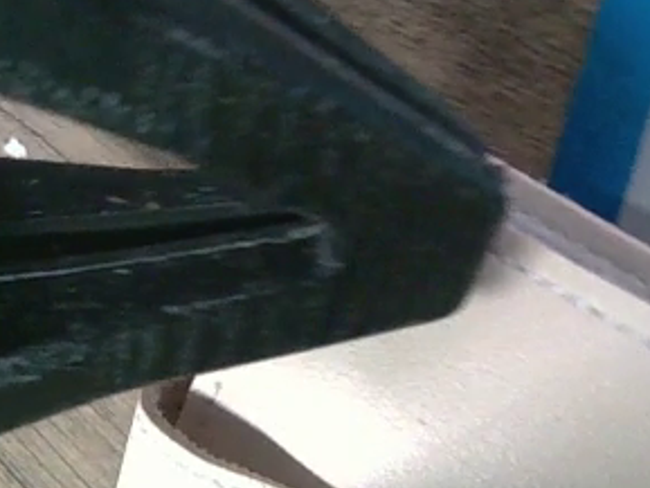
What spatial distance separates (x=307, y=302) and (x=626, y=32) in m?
0.05

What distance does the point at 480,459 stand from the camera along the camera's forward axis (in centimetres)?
8.7

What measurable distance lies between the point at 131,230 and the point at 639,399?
0.05 meters

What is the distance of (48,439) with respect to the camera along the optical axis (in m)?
0.14

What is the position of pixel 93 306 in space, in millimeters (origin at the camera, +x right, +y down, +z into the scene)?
(-20, 5, 75)

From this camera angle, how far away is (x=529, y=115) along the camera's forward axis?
101 mm

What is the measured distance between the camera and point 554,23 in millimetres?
100

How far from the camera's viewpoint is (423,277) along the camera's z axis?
0.256 feet

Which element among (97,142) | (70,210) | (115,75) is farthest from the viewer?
(97,142)

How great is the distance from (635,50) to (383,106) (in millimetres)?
39

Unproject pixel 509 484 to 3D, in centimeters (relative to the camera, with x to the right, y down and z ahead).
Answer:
(1.8, 2.4, 8.5)

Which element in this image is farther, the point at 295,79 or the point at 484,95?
the point at 484,95

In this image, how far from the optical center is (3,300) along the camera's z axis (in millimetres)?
76

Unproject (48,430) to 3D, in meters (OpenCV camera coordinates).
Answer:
(-0.046, 0.031, 0.142)

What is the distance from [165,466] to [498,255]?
0.05m

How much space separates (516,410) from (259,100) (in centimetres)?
4.2

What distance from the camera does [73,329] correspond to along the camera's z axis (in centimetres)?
7.3

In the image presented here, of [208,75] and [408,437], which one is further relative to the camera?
[408,437]

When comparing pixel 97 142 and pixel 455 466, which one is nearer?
pixel 455 466

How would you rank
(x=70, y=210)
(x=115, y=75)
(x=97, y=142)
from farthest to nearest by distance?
(x=97, y=142) > (x=70, y=210) > (x=115, y=75)

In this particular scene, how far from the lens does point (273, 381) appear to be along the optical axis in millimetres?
100

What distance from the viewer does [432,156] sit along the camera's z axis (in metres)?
0.07

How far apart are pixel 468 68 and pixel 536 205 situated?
25 mm
